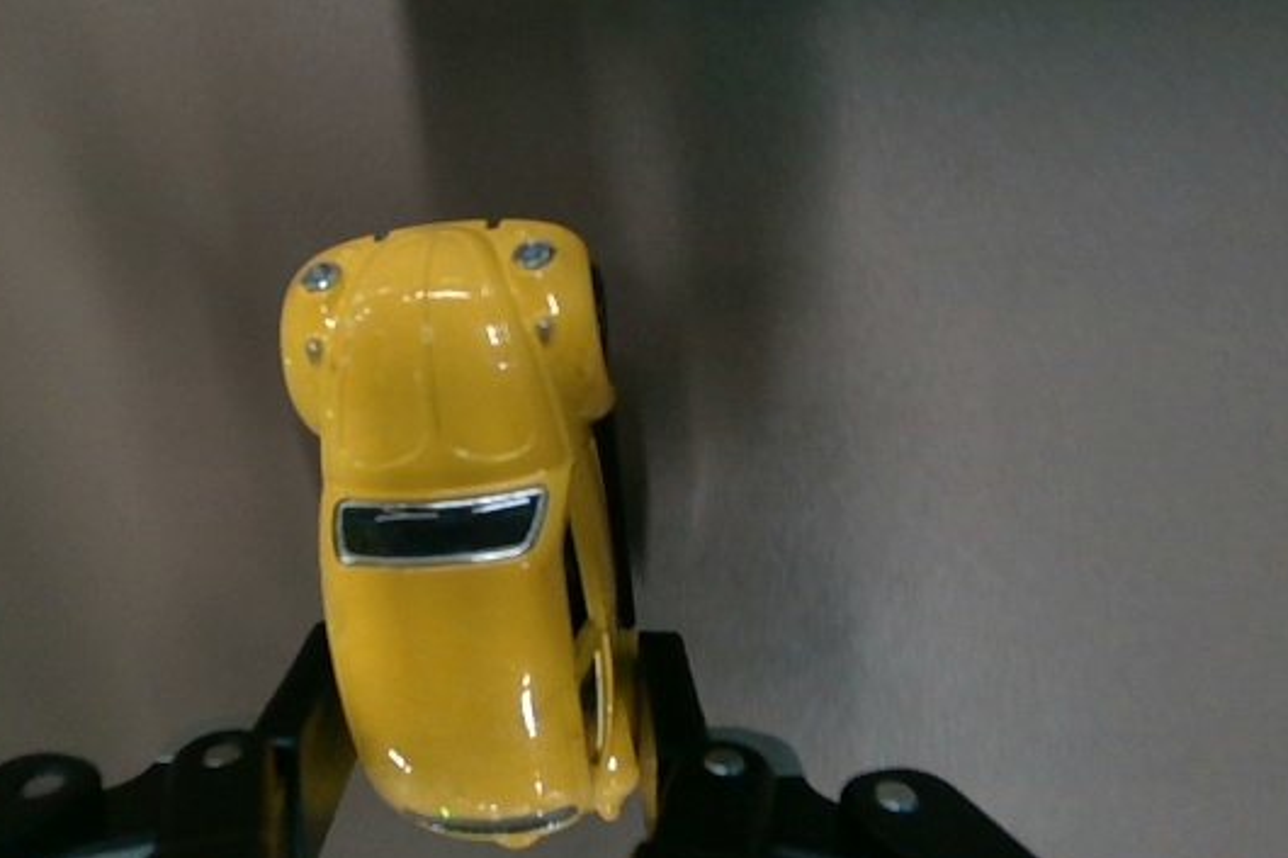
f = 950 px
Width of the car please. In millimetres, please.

41 mm

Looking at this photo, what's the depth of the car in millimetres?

123 mm

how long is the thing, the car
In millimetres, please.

89 mm

